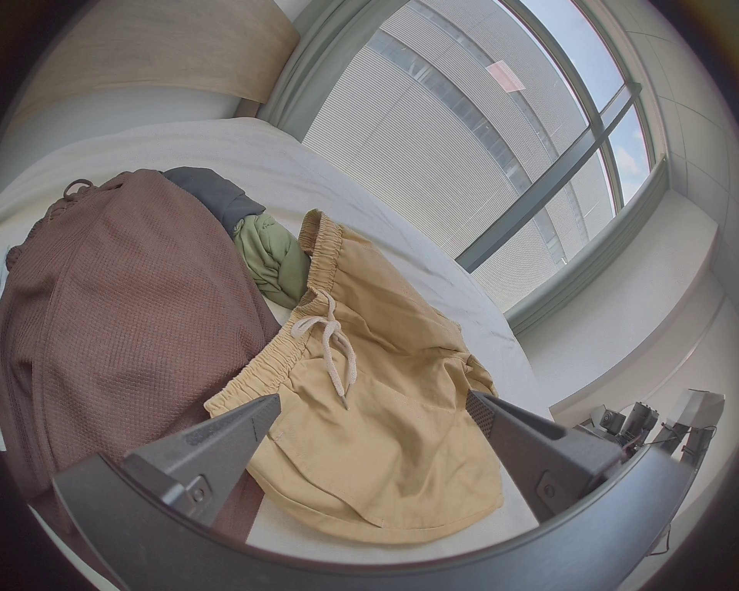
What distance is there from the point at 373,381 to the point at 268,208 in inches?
12.33

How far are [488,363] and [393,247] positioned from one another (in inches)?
17.18

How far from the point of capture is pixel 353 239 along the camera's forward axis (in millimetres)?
237

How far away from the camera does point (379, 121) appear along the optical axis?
849mm

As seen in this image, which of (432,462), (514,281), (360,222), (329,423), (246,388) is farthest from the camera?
(514,281)

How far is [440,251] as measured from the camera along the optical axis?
1.130 m

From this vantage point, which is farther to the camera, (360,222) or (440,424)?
(360,222)

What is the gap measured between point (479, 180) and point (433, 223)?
1.366 feet

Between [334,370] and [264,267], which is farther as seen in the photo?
[264,267]

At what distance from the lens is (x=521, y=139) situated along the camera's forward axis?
0.852 meters

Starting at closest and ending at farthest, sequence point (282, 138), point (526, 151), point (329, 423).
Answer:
point (329, 423), point (282, 138), point (526, 151)

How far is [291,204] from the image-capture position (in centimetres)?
36.0

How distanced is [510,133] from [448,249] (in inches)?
35.27

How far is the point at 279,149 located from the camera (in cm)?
55.9

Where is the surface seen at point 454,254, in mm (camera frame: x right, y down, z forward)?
(648, -309, 1417)

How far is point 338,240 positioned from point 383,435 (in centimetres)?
22.2

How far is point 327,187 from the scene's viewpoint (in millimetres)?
575

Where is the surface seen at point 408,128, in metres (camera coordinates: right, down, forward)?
(0.221, -0.902, 0.874)

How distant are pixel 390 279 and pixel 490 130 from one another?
1.335m

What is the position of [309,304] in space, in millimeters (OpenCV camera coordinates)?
(-61, 9, 202)

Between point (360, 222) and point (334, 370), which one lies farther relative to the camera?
point (360, 222)

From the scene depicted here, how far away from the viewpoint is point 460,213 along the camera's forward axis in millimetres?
1208

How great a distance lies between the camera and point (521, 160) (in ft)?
3.093
